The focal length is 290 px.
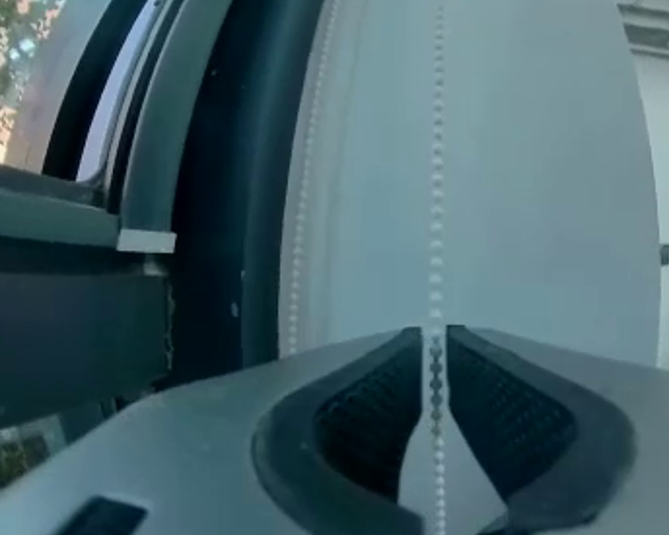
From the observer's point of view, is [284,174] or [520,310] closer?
[520,310]

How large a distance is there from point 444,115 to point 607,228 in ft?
0.38

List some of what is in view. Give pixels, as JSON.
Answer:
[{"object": "chain", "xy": [436, 179]}]

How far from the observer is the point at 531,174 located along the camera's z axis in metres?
0.13

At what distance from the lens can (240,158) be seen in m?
0.16

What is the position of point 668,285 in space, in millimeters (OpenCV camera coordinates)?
(1803, 245, 1001)

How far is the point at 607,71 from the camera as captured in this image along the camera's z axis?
3.83 inches

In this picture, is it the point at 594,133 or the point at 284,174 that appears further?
the point at 284,174

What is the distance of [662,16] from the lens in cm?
55.5

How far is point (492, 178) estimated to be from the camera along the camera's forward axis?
136 mm

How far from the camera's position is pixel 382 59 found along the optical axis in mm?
159

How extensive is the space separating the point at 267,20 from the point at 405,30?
9.4 centimetres

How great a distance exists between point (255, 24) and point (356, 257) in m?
0.17

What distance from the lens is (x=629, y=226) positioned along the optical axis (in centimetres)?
10.4

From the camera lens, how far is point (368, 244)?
0.552 ft

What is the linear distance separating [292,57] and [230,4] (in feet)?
0.21

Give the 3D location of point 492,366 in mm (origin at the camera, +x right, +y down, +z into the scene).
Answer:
(45, 32, 80)

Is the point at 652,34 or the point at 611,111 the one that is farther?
the point at 652,34
